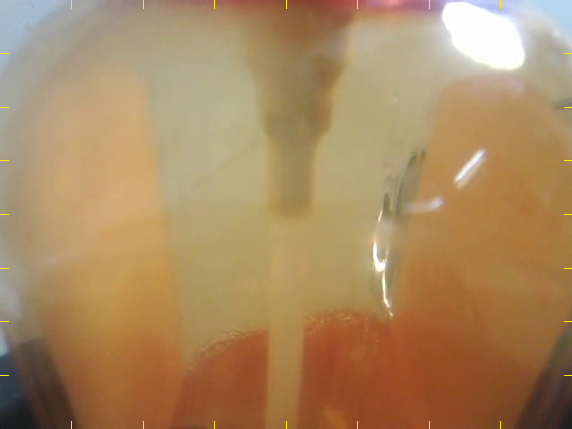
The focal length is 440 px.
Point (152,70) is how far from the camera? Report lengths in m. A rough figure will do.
0.26 m.

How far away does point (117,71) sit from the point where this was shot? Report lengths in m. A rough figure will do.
0.26 m.

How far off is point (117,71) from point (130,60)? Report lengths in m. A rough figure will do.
0.01 m.

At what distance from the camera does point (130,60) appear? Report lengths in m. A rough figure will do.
0.26 m.

